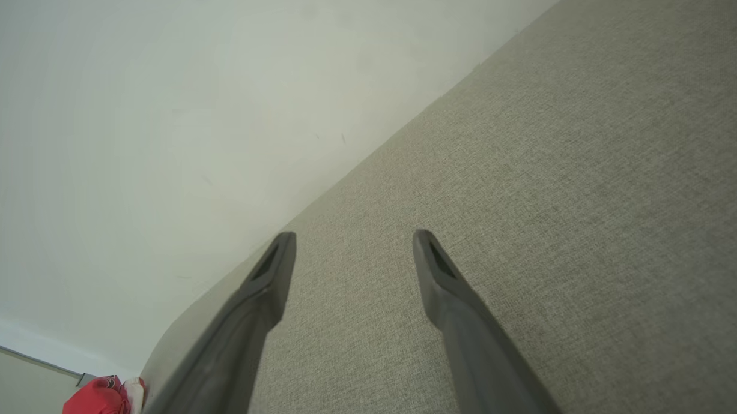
Which is closer to where the photo was taken from, the spot at pixel 434,353 or the spot at pixel 624,276?
=> the spot at pixel 624,276
Depth of the spot at pixel 399,89 from the viewer? [cm]
=> 51.0cm
What is the distance between the spot at pixel 169,158 and the spot at pixel 220,91, measured point to point? [cm]
=> 17.6cm
Which is the more distant of the spot at pixel 169,158 and the spot at pixel 633,217?
=> the spot at pixel 169,158
The spot at pixel 557,225 is how far from the camera? [cm]
=> 16.2cm
How far is the spot at pixel 220,91 from me, looking through this camera? [cm]
=> 49.1cm
